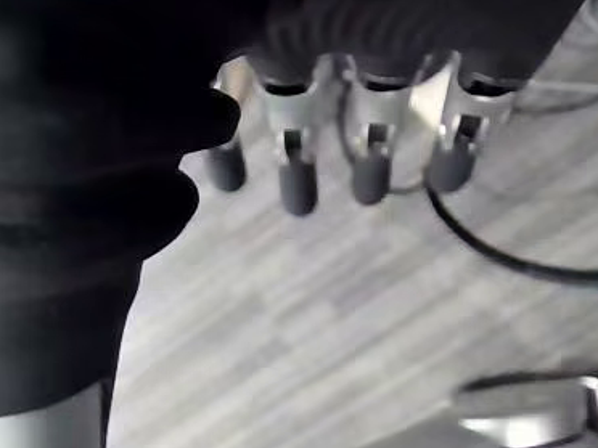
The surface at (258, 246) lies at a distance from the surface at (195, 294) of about 5.1 in.
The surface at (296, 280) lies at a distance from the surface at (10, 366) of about 26.4 in.
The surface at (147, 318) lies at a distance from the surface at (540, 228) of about 24.4 in.
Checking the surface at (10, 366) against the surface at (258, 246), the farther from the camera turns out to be the surface at (258, 246).
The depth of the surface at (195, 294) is 30.9 in.
